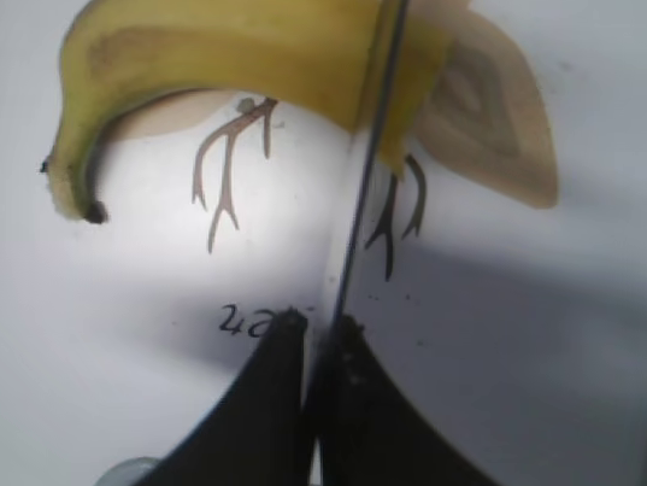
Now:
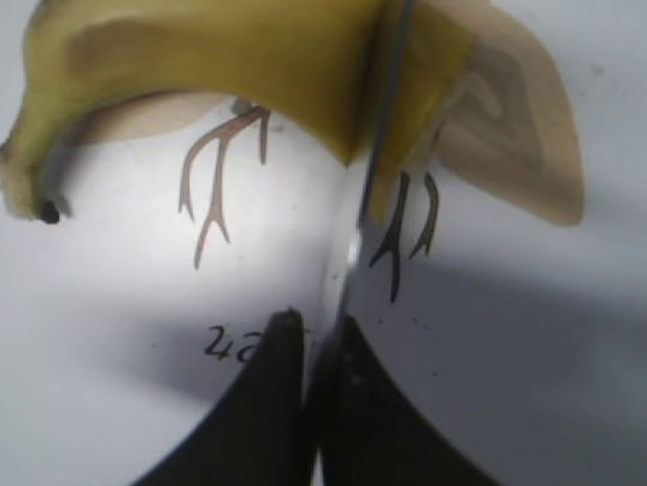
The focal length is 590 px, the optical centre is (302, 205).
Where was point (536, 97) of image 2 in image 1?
[512, 92]
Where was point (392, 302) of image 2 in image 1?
[387, 280]
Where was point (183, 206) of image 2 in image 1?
[196, 197]
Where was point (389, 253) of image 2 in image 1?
[383, 236]
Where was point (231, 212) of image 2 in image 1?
[240, 202]
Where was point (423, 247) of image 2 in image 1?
[413, 229]
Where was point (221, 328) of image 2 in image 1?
[233, 306]
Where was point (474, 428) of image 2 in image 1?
[462, 393]
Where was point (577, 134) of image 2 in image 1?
[550, 124]
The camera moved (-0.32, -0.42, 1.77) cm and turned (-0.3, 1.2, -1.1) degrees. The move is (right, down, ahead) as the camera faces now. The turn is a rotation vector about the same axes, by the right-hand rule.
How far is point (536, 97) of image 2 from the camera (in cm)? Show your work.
Match in image 1: (512, 92)
Lens distortion: small
Without the rotation = (512, 92) rotated by (0.3, -1.2, 1.1) degrees = (501, 94)
Shift in x = 501 − 536 = -35 px
Pixels from centre = 501 − 302 = 199 px
Depth = (focal length × move right − pixels from centre × move ahead) ÷ shift = (590 × (-0.32) − 199 × 1.77) ÷ (-35) = (-188.8 − 352.23) ÷ (-35) = -541.03 ÷ (-35) = 15.5 cm
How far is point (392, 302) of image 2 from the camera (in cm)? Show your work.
Match in image 1: (387, 280)
Lens distortion: small
Without the rotation = (387, 280) rotated by (0.3, -1.2, 1.1) degrees = (373, 278)
Shift in y = 278 − 302 = -24 px
Pixels from centre = 278 − 205 = 73 px
Depth = (focal length × move down − pixels from centre × move ahead) ÷ shift = (590 × (-0.42) − 73 × 1.77) ÷ (-24) = (-247.8 − 129.21) ÷ (-24) = -377.01 ÷ (-24) = 15.7 cm
